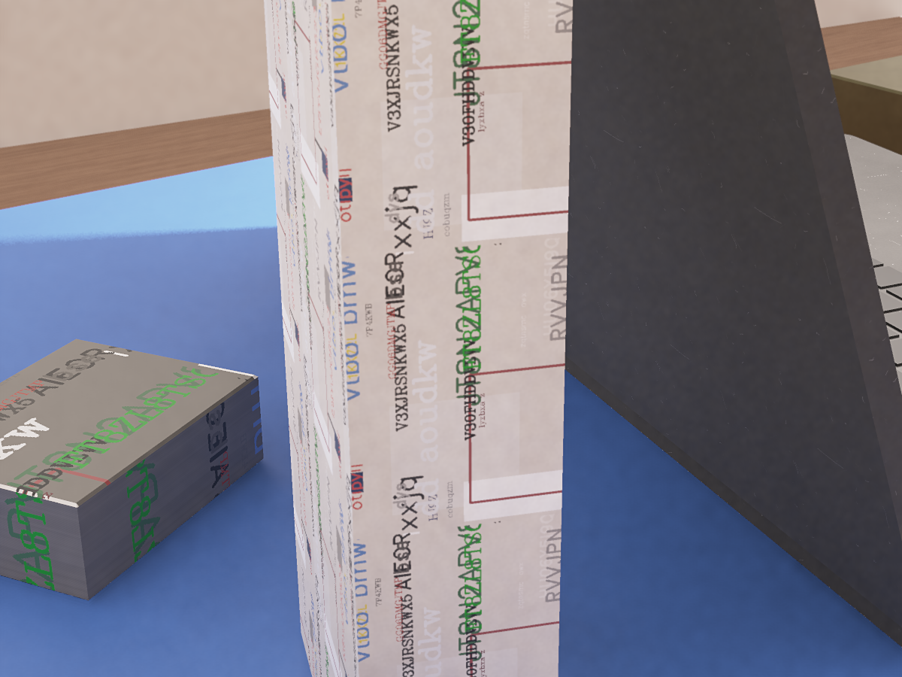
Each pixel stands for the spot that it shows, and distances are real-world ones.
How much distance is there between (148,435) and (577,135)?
0.464ft

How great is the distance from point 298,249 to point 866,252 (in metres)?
0.11

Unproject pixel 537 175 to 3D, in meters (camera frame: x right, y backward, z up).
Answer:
(0.014, -0.245, 0.026)

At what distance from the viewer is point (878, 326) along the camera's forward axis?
12.37 inches

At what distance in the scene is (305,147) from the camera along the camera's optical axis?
27.3 centimetres

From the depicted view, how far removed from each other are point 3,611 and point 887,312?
1.030 ft

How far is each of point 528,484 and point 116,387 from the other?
0.21m

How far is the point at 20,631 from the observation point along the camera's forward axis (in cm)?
38.1

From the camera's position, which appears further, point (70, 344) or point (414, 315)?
point (70, 344)

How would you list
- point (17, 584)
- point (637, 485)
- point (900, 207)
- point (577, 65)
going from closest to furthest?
point (577, 65) < point (17, 584) < point (637, 485) < point (900, 207)

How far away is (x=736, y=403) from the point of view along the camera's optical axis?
1.284 ft

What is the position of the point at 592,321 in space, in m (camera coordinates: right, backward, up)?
(0.044, -0.467, 0.005)

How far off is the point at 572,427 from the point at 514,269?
0.24 m

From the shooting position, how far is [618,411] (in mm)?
485

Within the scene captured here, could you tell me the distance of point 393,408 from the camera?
255 millimetres

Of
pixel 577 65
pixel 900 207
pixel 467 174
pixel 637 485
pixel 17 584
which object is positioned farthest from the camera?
pixel 900 207

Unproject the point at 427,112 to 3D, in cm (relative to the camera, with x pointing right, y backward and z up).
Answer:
(-0.4, -23.6, 3.5)

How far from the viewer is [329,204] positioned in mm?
250

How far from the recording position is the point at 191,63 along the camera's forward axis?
166.71 inches

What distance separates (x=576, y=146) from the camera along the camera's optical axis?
0.40 m

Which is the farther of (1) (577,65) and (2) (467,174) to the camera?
(1) (577,65)

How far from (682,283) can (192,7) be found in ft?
13.04

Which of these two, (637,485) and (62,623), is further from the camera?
(637,485)
